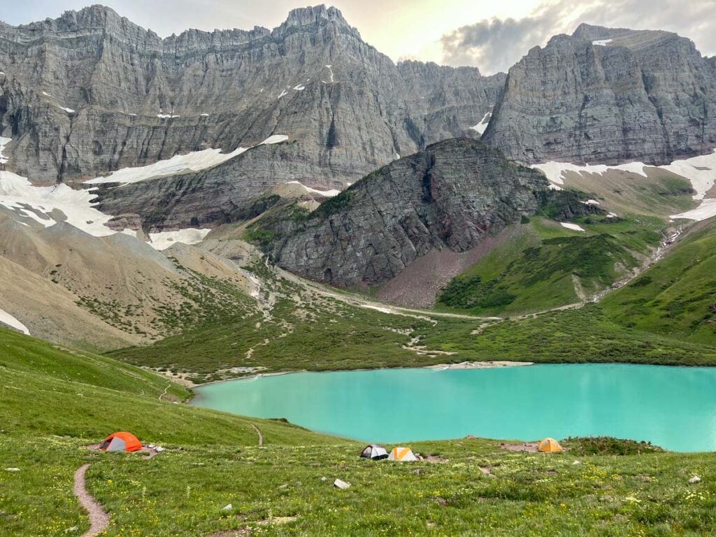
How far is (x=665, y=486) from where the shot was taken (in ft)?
49.2

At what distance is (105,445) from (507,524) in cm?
2366

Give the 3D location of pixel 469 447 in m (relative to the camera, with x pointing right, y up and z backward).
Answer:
(9.25, -14.87, -34.44)

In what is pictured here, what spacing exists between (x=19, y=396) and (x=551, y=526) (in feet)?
122

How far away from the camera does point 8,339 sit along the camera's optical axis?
176ft

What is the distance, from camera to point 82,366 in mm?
57406

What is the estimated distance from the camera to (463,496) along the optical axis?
15.7 metres

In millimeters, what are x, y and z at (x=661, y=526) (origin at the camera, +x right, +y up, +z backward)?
(7967, -6791, -10914)

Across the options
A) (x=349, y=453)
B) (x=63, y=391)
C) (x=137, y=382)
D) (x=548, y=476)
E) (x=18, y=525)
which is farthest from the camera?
(x=137, y=382)

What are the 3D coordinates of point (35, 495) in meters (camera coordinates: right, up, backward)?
(-12.20, -8.58, -15.70)

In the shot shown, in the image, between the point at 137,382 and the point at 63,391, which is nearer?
the point at 63,391

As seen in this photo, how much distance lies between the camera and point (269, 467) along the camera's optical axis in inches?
888

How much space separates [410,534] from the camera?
12297 mm

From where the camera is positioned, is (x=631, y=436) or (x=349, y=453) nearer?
(x=349, y=453)

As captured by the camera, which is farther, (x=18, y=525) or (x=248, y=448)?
(x=248, y=448)

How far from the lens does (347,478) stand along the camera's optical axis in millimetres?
19688

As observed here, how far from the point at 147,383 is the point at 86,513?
59431mm

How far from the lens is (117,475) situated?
19422 millimetres

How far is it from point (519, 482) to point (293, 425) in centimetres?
3997

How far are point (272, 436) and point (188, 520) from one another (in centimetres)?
2732

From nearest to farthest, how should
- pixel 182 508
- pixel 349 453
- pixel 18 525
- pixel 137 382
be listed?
1. pixel 18 525
2. pixel 182 508
3. pixel 349 453
4. pixel 137 382

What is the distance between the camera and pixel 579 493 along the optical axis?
49.7ft

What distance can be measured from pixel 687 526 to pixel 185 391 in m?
81.5
